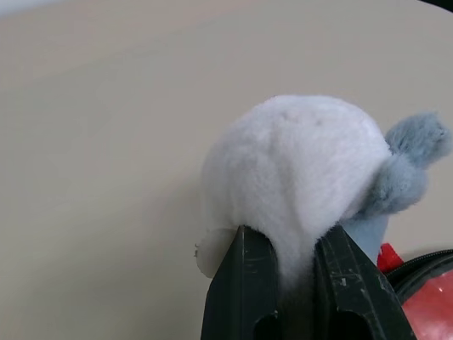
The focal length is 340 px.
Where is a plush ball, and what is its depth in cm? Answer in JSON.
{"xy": [293, 170], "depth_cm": 7.6}
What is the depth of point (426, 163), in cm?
8.9
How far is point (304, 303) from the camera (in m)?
0.073
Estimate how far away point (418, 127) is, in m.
0.089
